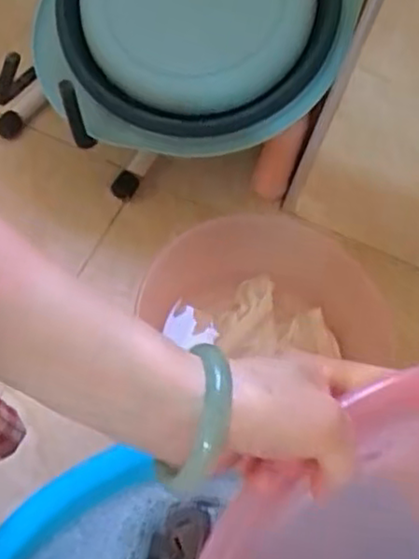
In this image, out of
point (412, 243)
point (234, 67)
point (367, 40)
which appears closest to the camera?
point (367, 40)

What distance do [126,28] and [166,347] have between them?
0.558 metres

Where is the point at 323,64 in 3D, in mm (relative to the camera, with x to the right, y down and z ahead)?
(133, -251, 781)

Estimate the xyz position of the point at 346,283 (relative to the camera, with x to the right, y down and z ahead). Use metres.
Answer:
(0.162, 0.003, 0.824)

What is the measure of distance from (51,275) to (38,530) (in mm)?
355

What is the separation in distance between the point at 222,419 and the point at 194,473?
2.9cm

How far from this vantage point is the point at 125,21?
762mm

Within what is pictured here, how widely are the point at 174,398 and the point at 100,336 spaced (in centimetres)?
4.4

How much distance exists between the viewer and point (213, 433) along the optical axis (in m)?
0.309

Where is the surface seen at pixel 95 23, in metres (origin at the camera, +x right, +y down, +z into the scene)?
(-0.133, -0.299, 0.770)

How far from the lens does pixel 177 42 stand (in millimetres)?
768

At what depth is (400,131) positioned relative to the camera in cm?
79.2

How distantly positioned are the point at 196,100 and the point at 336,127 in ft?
0.577

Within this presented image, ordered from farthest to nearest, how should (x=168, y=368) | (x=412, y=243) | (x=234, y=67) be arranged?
(x=412, y=243) > (x=234, y=67) > (x=168, y=368)

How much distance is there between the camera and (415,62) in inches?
27.58

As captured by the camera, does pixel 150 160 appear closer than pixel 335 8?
No

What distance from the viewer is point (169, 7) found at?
2.486 feet

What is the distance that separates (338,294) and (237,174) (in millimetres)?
233

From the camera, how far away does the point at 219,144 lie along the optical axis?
2.618 feet

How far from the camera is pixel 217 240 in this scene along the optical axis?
32.60 inches

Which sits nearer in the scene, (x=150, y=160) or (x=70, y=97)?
(x=70, y=97)

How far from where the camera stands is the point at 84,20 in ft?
2.542

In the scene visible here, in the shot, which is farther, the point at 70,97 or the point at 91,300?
the point at 70,97
